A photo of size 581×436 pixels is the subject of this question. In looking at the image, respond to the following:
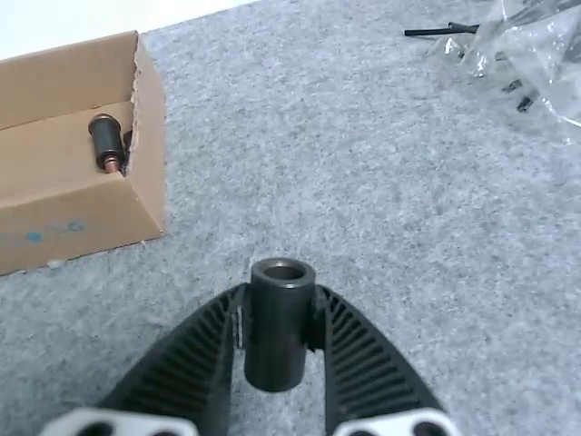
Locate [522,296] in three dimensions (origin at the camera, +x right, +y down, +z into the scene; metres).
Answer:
(0.102, 0.036, 0.189)

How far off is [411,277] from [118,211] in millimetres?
154

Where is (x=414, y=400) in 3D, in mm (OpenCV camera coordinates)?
(23, 36, 82)

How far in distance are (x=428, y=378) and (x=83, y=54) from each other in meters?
0.30

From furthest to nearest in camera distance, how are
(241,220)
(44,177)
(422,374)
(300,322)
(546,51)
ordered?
(44,177)
(546,51)
(241,220)
(422,374)
(300,322)

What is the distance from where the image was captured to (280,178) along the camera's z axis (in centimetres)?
25.4

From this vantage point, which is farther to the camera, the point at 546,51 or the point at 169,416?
the point at 546,51

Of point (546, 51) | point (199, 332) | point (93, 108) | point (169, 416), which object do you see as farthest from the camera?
point (93, 108)

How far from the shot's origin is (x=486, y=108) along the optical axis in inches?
10.67

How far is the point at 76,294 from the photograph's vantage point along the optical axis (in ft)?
0.72

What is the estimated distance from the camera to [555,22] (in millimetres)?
266

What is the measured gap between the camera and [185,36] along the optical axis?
15.02 inches

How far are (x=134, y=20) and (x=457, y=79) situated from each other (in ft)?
0.98

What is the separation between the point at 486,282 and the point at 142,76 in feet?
0.78

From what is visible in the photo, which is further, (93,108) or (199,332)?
(93,108)

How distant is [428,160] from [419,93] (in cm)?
6.7

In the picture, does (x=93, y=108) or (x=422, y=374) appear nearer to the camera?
(x=422, y=374)

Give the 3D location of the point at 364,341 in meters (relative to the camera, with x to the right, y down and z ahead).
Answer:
(0.016, 0.030, 0.101)

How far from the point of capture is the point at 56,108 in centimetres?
31.8

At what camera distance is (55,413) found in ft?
0.60

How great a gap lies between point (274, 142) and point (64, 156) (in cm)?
15.1

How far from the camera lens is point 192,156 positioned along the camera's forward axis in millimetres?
277

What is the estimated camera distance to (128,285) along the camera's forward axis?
0.721 ft
